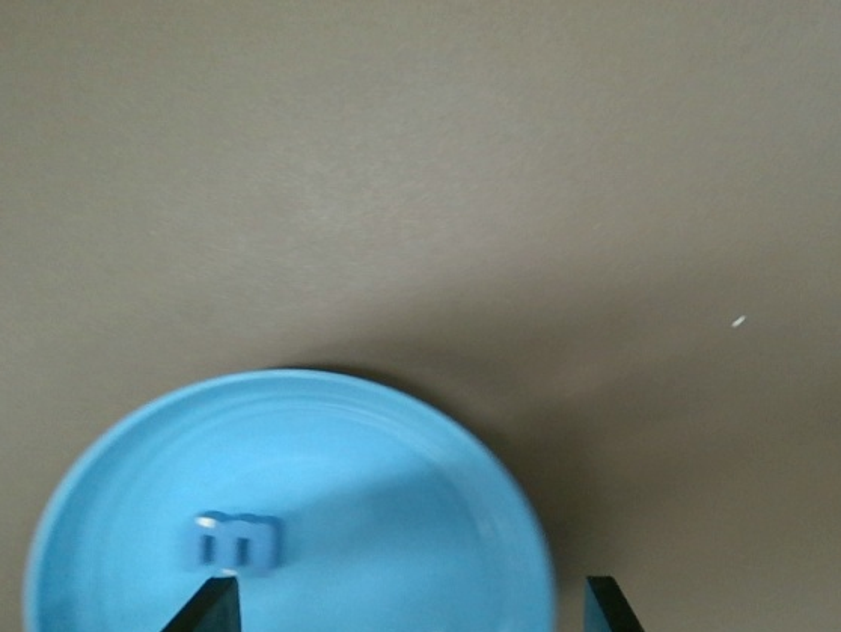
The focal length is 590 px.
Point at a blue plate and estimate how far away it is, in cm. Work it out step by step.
Position in the image: (383, 549)
Edge pixels: (33, 546), (544, 546)
Apparent size = 544 − 33 = 511 px
Actual size ≈ 18.8 cm
Distance = focal length × actual size / apparent size = 590 × 18.8 / 511 = 21.7 cm
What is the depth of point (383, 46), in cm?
21.3
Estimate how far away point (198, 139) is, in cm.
21.5
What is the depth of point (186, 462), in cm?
22.7
